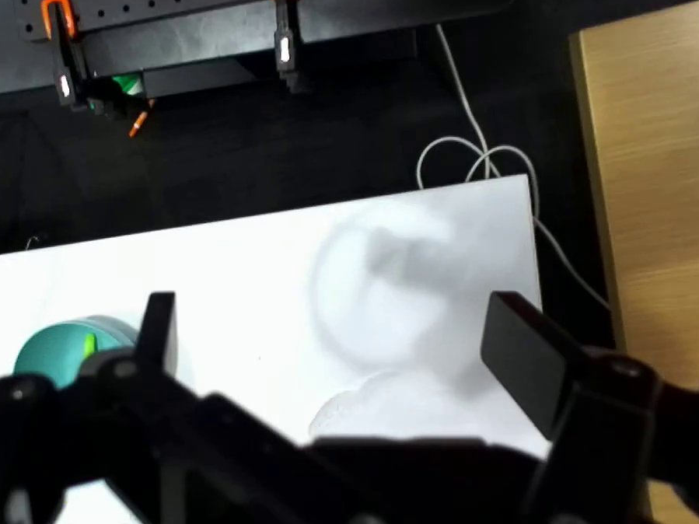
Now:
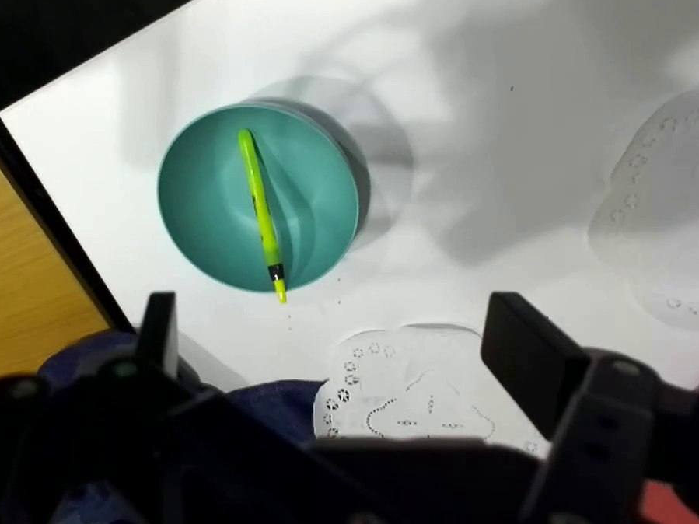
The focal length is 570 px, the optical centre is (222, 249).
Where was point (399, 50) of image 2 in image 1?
[198, 314]
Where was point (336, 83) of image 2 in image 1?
hidden
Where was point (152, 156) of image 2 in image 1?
[23, 331]
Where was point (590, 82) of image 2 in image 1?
[304, 368]
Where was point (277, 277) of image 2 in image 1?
hidden
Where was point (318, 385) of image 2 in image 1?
out of view
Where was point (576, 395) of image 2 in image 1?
on the gripper
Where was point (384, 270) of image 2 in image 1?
hidden
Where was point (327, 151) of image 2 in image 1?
hidden
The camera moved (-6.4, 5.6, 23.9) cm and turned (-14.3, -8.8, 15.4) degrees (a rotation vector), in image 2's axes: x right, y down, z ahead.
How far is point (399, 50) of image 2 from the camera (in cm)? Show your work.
In image 1: (198, 314)
Lens distortion: small
Corrected for the turn = (198, 314) rotated by (14.3, 8.8, -15.4) degrees = (284, 165)
Disparity in x = 284 − 399 = -115 px
Pixels from centre = 284 − 222 = 62 px
Depth = (focal length × move right − pixels from centre × move ahead) ÷ disparity = (570 × (-6.4) − 62 × 23.9) ÷ (-115) = (-3648 − 1481.8) ÷ (-115) = -5129.8 ÷ (-115) = 44.6 cm
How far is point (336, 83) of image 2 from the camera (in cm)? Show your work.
In image 1: hidden, so can't triangulate
Depth by eye ≈ 47.7 cm
